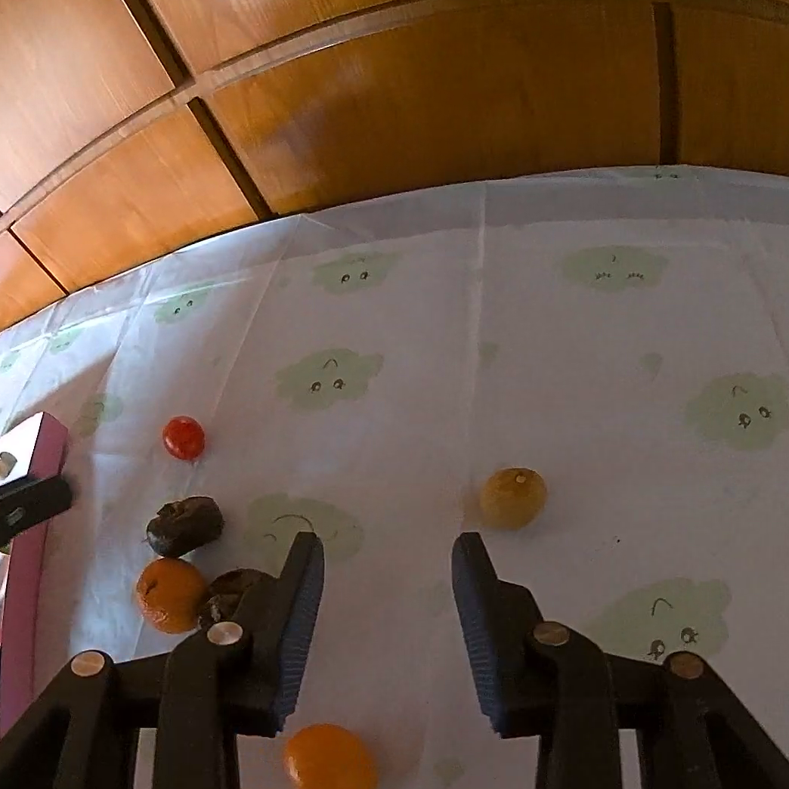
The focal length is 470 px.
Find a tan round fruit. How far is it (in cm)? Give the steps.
Location: (516, 492)
Edges: (480, 498), (546, 498)
Size in the image = 546 - 480 = 66 px
Actual size ≈ 2.8 cm
Distance from the camera = focal length * actual size / size in the image = 470 * 2.8 / 66 = 19.9 cm
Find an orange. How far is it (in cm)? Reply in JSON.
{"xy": [327, 761], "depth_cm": 13.7}
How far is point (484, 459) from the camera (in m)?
0.22
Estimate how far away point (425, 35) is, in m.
0.25
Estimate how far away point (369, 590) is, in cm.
19.9
